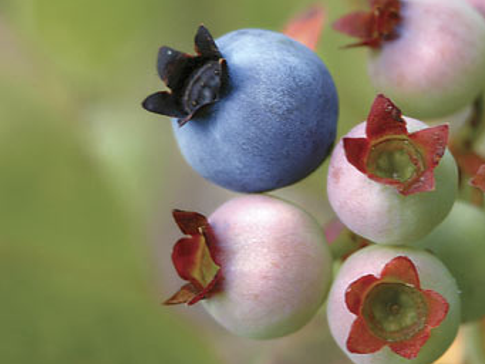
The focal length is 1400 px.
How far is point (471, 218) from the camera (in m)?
0.120
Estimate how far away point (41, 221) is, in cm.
16.7
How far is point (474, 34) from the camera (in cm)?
12.4
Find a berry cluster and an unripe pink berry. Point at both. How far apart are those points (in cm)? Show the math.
Berry cluster: at (413, 161), depth ≈ 11.0 cm
Unripe pink berry: at (255, 266), depth ≈ 11.3 cm
Offset across the image ≈ 1.5 cm
Depth offset = 11.3 - 11.0 = 0.3 cm
Straight-line distance = √(offset across the image² + depth offset²) = √(1.5² + 0.3²) = 1.5 cm
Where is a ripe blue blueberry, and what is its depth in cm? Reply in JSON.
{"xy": [249, 108], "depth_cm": 11.3}
